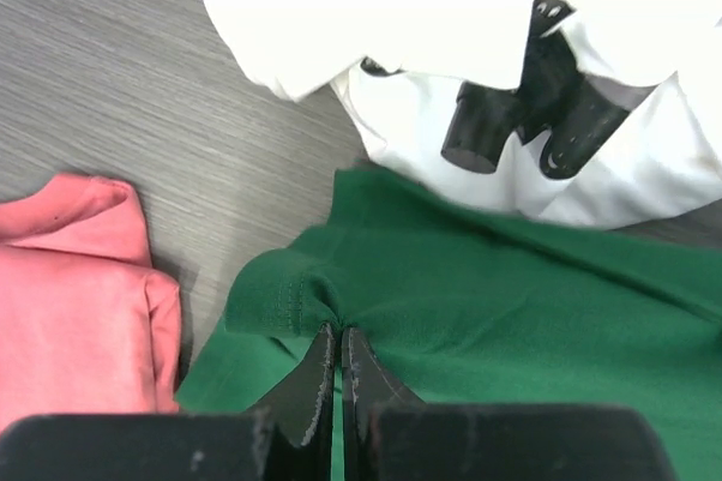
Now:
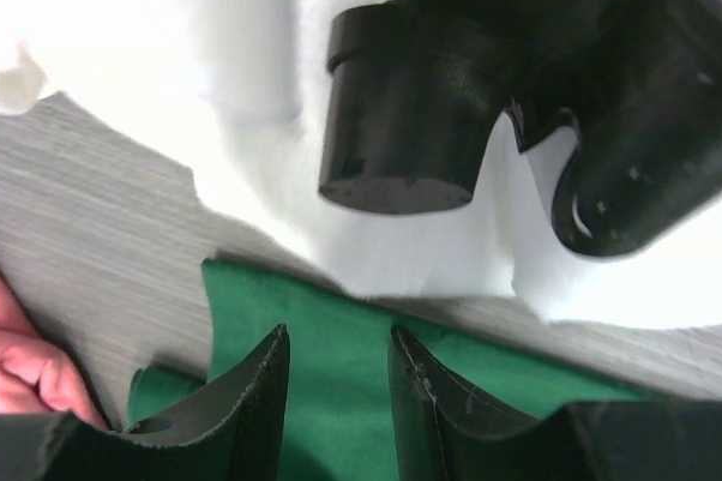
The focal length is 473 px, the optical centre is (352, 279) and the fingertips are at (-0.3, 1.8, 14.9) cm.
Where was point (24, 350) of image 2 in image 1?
[160, 277]
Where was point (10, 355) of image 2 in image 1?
[152, 279]
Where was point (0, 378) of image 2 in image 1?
[143, 297]
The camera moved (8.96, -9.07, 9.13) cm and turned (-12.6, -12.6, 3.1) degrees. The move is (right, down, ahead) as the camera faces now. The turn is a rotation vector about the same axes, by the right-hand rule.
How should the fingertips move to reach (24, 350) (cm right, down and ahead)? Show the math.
Match in image 1: (160, 277)
Lens distortion: small
Corrected for the turn = (160, 277) rotated by (12.6, 12.6, -3.1) degrees = (268, 182)
Parallax in x = 268 - 24 = 244 px
Pixels from centre = 268 - 352 = -84 px
Depth = (focal length · move right - pixels from centre · move ahead) / parallax = (473 · 8.96 - (-84) · 9.13) / 244 = (4238.08 - (-766.92)) / 244 = 5005 / 244 = 20.5 cm
Right of the camera ≈ -14.4 cm
Down from the camera ≈ 3.1 cm
From the fingertips = (right, down, depth) - fingertips = (-14.4, 3.1, 20.5) - (-0.3, 1.8, 14.9) = (-14.1, 1.3, 5.6) cm
Between the fingers? no
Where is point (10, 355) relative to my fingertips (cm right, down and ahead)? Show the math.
Match in image 1: (152, 279)
Lens distortion: small
Corrected for the turn = (152, 279) rotated by (12.6, 12.6, -3.1) degrees = (261, 184)
Parallax in x = 261 - 10 = 251 px
Pixels from centre = 261 - 352 = -91 px
Depth = (focal length · move right - pixels from centre · move ahead) / parallax = (473 · 8.96 - (-91) · 9.13) / 251 = (4238.08 - (-830.83)) / 251 = 5068.91 / 251 = 20.2 cm
Right of the camera ≈ -14.9 cm
Down from the camera ≈ 3.3 cm
From the fingertips = (right, down, depth) - fingertips = (-14.9, 3.3, 20.2) - (-0.3, 1.8, 14.9) = (-14.6, 1.5, 5.3) cm
Between the fingers? no
